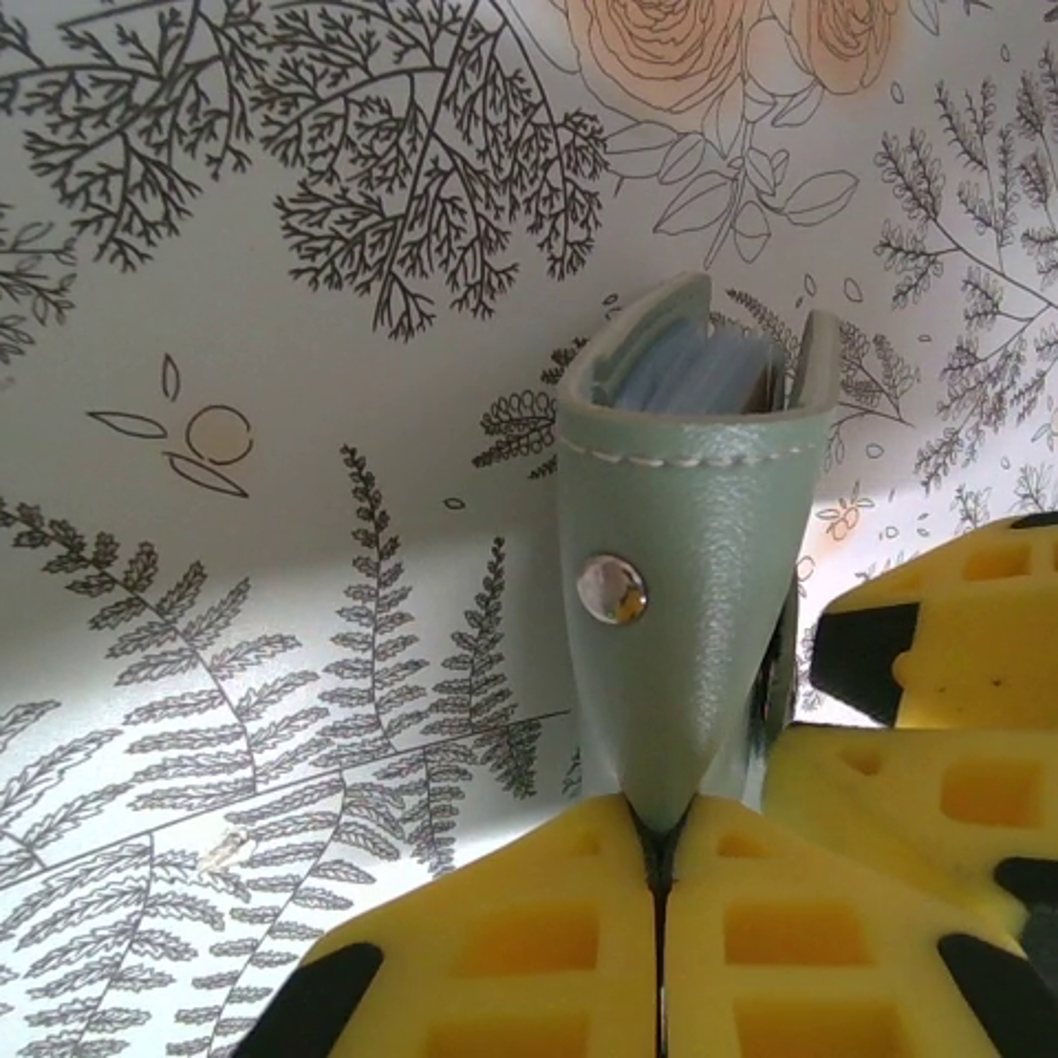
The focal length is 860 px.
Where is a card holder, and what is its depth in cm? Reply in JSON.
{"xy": [686, 508], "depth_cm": 7.1}
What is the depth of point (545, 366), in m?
0.129
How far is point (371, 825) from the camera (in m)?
0.132
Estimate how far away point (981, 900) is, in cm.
7.6
